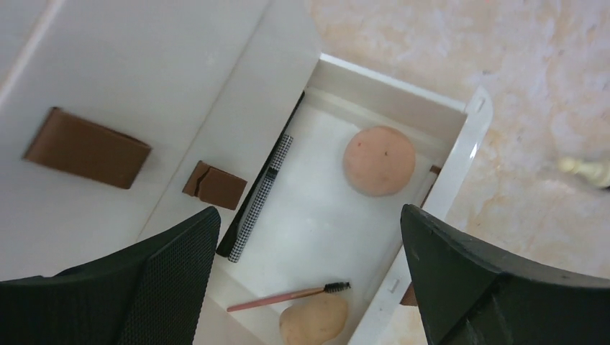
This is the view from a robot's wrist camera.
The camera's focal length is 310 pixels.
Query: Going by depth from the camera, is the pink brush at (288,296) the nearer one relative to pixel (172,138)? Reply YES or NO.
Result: NO.
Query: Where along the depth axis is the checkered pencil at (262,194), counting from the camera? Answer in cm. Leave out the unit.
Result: 28.9
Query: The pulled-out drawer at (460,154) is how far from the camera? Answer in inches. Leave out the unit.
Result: 7.5
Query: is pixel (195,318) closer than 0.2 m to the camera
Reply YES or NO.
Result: YES.
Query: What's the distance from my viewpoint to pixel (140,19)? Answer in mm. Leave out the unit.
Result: 112
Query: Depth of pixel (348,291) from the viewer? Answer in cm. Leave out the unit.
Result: 25.7
